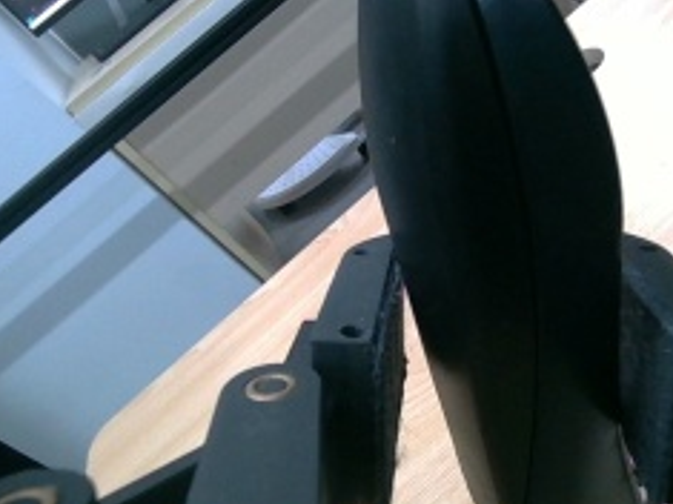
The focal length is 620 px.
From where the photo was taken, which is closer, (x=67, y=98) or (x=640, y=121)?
(x=640, y=121)

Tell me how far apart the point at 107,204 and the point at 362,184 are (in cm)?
77.8

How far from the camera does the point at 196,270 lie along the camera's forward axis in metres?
1.546

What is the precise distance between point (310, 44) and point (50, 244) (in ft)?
2.368

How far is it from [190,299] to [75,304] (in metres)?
0.241

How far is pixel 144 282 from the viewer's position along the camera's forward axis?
151.8 centimetres

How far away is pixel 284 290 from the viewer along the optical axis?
0.568 meters

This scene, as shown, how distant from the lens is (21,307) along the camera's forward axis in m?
1.463

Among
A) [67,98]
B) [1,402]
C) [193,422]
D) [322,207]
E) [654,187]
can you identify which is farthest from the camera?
[322,207]

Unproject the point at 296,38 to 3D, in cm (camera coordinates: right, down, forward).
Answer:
(-8.8, -49.6, 147.2)

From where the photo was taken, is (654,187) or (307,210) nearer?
(654,187)

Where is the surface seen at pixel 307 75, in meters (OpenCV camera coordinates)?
(-0.063, -0.422, 1.515)

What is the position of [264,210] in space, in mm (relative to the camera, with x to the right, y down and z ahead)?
(-230, -140, 2152)

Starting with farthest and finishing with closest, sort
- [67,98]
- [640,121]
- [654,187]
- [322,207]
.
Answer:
[322,207] → [67,98] → [640,121] → [654,187]

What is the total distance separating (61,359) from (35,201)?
0.557 meters

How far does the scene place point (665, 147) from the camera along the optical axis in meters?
0.376

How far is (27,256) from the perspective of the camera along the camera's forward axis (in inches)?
56.06

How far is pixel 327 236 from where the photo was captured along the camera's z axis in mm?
582

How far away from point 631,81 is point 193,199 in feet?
3.990

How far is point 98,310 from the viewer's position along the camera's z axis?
1.513 meters

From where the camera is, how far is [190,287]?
155.6 cm

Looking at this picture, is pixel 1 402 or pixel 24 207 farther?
pixel 1 402

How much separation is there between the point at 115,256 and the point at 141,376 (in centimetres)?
32.0
